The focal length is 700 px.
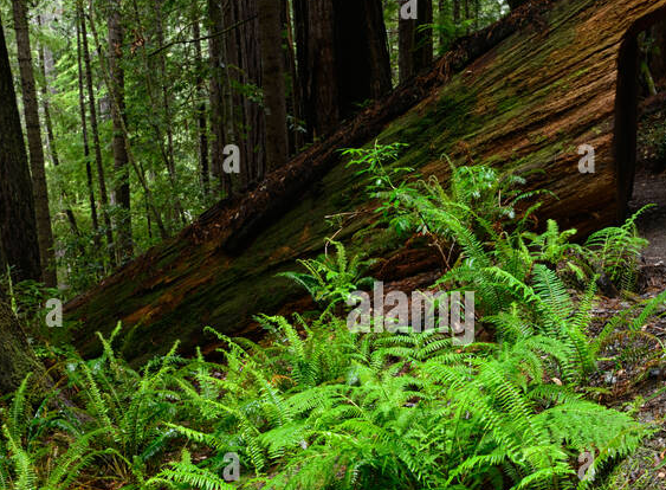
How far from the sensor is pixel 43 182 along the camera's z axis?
14.0m

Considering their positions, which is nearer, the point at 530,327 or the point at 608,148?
the point at 530,327

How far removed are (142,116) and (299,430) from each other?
915cm

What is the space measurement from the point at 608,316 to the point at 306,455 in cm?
231

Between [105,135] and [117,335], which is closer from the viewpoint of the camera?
[117,335]

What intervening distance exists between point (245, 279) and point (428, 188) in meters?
2.16

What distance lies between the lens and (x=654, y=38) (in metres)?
14.6

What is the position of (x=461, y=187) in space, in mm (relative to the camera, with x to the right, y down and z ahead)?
(1111, -458, 6028)

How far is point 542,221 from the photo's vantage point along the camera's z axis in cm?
611

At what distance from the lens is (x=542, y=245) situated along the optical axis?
5.36 m

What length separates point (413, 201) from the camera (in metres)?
5.97

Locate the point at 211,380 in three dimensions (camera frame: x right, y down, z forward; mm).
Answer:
(-825, 952, 4887)

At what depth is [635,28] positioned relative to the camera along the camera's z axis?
6489 millimetres

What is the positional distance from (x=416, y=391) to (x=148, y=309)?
4722 mm

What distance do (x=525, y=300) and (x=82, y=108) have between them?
58.3ft

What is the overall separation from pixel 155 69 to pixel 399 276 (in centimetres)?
871

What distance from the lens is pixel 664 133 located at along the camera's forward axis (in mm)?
11937

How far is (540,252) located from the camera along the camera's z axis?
5379mm

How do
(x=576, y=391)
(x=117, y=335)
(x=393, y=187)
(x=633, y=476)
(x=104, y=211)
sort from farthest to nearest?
(x=104, y=211) → (x=117, y=335) → (x=393, y=187) → (x=576, y=391) → (x=633, y=476)

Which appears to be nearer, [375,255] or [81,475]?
[81,475]

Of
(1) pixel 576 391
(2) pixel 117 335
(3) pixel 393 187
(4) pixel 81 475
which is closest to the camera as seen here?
(1) pixel 576 391

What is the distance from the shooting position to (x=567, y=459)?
2792 millimetres

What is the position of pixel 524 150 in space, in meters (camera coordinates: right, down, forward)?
(1.76, -0.82, 6.46)
